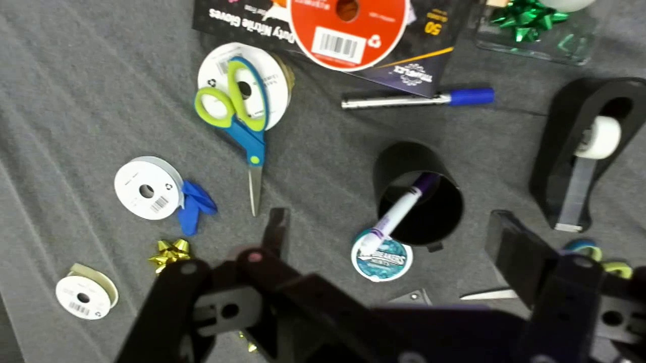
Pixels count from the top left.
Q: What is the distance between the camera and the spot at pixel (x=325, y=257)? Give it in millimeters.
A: 512 mm
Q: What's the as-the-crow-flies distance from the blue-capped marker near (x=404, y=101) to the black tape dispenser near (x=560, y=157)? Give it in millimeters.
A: 170 mm
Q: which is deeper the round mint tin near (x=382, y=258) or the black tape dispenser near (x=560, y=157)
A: the round mint tin
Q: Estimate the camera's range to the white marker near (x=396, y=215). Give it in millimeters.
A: 356 mm
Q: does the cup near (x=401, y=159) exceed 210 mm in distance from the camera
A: yes
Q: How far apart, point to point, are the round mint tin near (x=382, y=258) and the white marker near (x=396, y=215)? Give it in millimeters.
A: 146 mm
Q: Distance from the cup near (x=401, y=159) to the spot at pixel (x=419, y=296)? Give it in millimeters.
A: 238 mm
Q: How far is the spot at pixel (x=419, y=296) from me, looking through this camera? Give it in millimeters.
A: 525 mm
